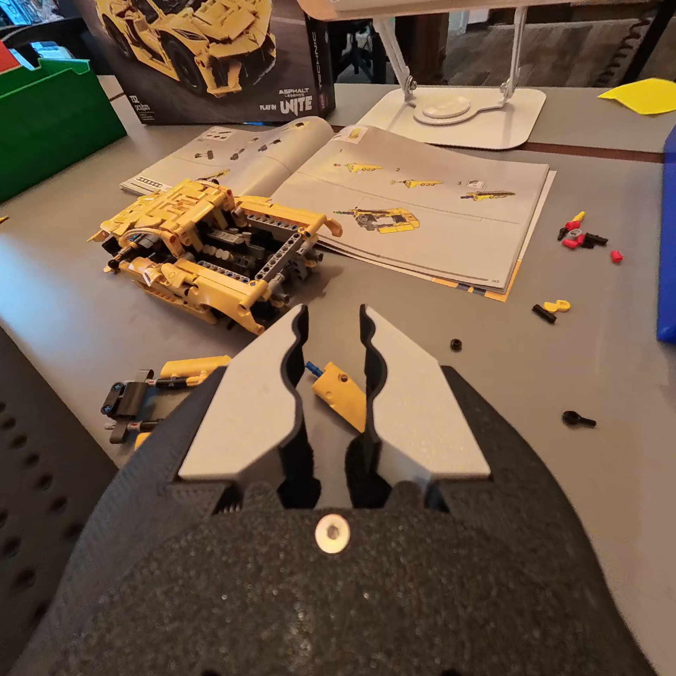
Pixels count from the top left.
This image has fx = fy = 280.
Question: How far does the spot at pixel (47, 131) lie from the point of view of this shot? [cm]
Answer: The spot at pixel (47, 131) sits about 45.6 cm away.

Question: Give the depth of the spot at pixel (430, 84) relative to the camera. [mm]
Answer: 1976 mm.

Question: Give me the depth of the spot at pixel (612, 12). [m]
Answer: Somewhere near 2.288 m.

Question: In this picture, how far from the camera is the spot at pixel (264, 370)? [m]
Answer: Its depth is about 0.093 m.

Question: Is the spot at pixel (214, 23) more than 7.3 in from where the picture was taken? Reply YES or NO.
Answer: YES.

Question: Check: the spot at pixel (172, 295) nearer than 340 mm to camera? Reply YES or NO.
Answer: YES.

